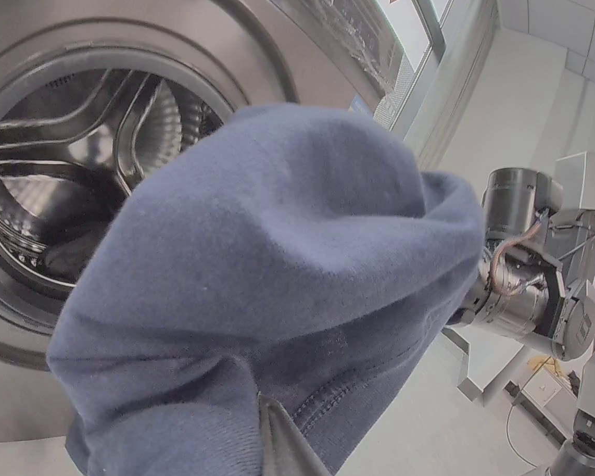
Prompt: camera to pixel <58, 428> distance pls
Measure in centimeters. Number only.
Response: 28.0

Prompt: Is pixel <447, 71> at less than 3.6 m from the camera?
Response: Yes

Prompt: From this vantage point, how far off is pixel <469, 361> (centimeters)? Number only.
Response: 173.2

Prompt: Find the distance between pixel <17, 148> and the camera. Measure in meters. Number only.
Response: 0.287

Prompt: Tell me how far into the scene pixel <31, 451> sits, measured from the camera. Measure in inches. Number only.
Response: 9.1

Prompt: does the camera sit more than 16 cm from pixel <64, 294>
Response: Yes

